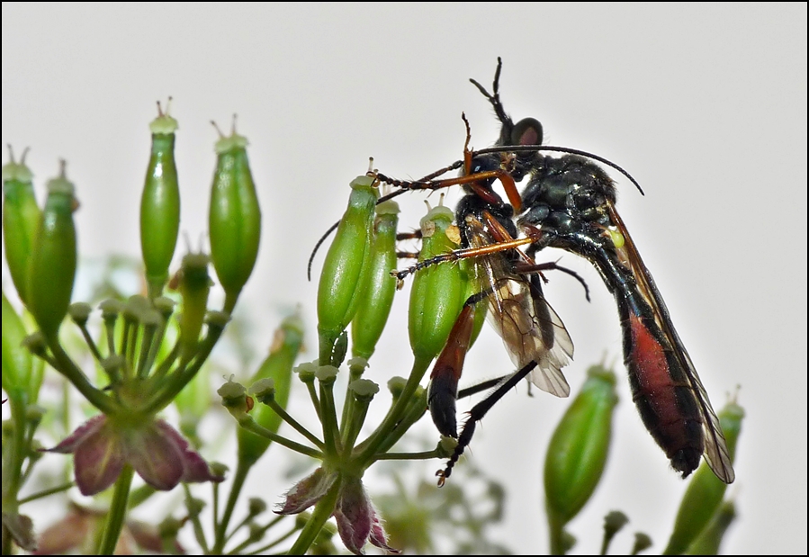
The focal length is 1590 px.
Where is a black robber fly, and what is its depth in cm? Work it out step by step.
Pixel: (610, 249)
Edges: (473, 80), (722, 480)
Apparent size = √((722 − 473)² + (480 − 80)²) = 471 px
True size ≈ 1.9 cm
Depth = focal length × true size / apparent size = 1590 × 1.9 / 471 = 6.4 cm
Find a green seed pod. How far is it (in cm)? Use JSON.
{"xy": [160, 203], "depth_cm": 5.5}
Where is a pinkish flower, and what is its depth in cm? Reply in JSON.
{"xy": [131, 450], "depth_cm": 5.1}
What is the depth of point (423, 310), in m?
0.05
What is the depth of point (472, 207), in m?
0.06
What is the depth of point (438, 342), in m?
0.05
